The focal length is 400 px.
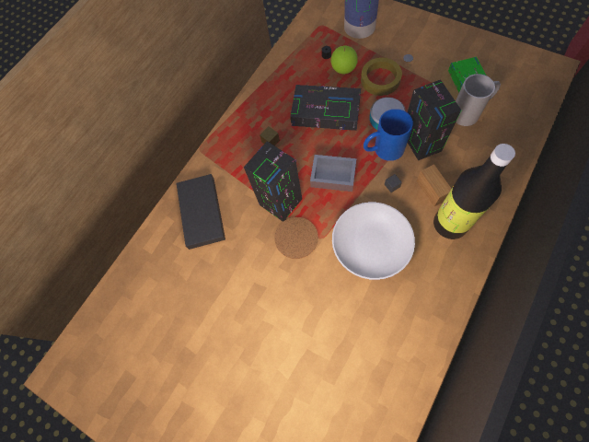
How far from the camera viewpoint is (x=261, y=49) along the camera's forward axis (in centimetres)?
158.9

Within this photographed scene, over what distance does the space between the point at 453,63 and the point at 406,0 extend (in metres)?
1.341

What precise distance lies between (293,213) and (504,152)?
18.33 inches

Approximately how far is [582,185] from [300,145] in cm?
58.7

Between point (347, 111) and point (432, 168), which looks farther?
point (347, 111)

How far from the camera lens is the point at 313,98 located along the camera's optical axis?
3.290ft

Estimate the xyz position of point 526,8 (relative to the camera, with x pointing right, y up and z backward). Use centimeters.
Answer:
(116.8, 106.6, -201.2)

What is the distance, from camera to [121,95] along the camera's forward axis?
107.1 centimetres

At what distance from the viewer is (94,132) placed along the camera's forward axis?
1045 mm

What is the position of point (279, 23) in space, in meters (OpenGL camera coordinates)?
(-0.081, 1.047, -2.123)

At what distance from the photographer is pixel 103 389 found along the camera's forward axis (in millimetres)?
827

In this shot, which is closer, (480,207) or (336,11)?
(480,207)

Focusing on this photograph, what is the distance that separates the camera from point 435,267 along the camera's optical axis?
33.83 inches

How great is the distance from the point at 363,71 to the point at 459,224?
19.09 inches

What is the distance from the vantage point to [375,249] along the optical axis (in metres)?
0.882

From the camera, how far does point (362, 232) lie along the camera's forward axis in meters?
0.899

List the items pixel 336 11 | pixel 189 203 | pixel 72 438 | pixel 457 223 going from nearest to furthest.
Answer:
pixel 457 223, pixel 189 203, pixel 336 11, pixel 72 438
